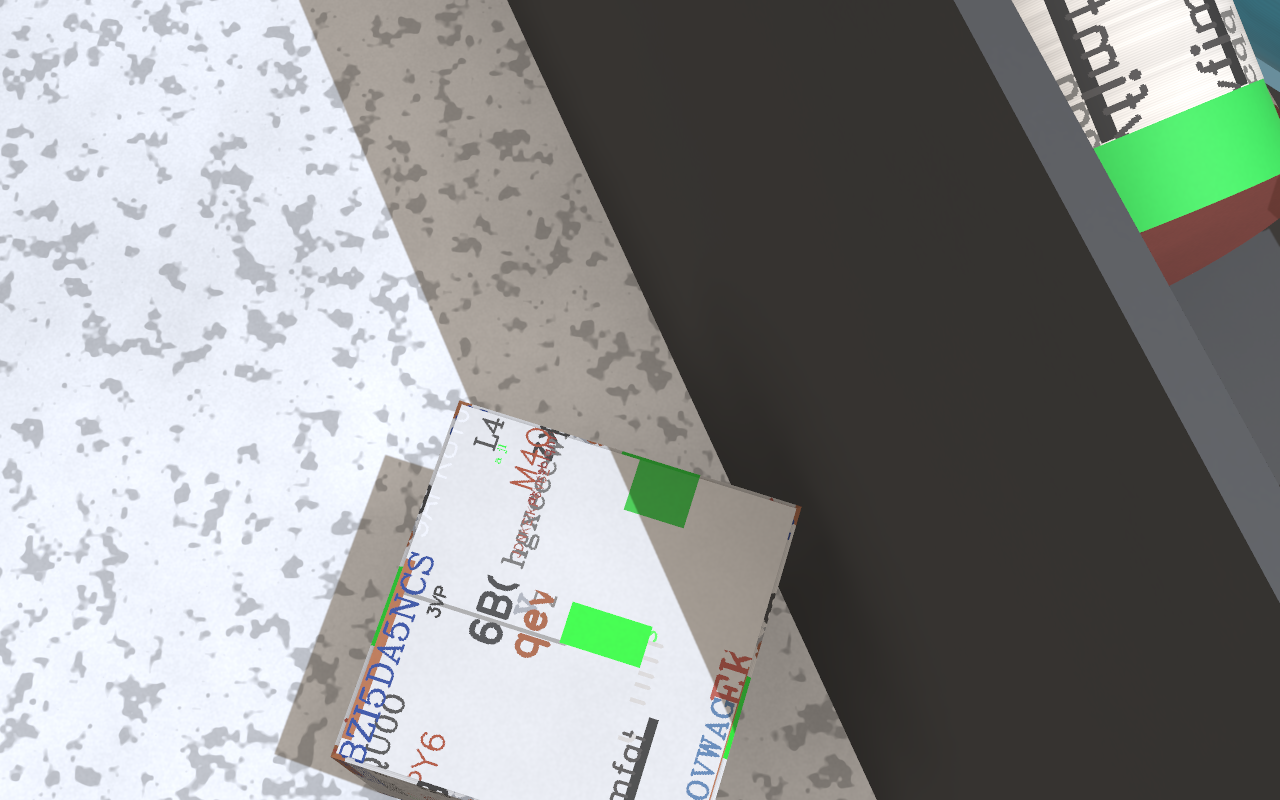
Of the spot at pixel column 72, row 118 and the spot at pixel column 1113, row 155, the one farther from the camera is the spot at pixel column 72, row 118.
The camera is separated from the box at column 565, row 625 by 30 cm.
As far as I can tell, the spot at pixel column 405, row 796 is 34 cm from the camera.
The camera is separated from the spot at pixel column 425, row 270 by 39 cm.
The distance from the camera to the spot at pixel column 179, row 245 is 39 cm.
As far as I can tell, the spot at pixel column 1140, row 389 is 16 cm from the camera.
